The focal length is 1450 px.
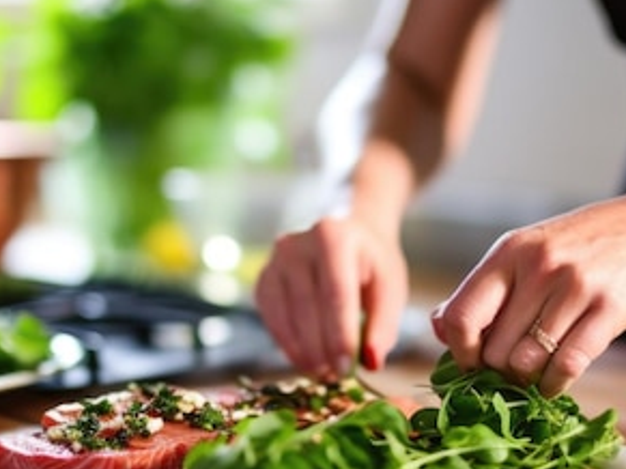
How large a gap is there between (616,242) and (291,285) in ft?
0.97

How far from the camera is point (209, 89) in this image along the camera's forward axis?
2.08 m

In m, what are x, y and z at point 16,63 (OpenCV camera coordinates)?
(-0.59, -0.34, 2.88)

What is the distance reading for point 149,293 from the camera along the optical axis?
5.53ft

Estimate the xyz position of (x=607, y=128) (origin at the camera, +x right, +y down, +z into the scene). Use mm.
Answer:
(421, -152, 2080)

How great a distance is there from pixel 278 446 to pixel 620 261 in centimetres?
28

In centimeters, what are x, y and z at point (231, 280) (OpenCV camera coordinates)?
(-11, 6, 203)

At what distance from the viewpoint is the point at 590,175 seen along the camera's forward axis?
2110 mm

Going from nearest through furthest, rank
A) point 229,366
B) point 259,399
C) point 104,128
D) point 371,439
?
point 371,439 → point 259,399 → point 229,366 → point 104,128

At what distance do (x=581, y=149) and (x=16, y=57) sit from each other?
1296 millimetres

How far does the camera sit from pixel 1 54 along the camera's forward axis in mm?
2631

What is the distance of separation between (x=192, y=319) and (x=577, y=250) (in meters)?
0.63

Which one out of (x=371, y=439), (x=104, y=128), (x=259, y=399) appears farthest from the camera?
(x=104, y=128)

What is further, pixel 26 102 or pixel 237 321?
pixel 26 102

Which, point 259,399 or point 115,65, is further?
point 115,65

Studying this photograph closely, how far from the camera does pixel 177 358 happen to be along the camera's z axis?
52.8 inches

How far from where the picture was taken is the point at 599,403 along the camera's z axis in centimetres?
119

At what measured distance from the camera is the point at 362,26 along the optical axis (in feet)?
7.83

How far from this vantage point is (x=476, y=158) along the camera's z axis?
89.2 inches

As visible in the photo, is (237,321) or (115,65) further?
(115,65)

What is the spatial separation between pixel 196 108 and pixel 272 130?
151 millimetres

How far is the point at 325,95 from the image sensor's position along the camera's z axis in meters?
2.46

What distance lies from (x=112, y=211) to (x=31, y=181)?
0.16 metres
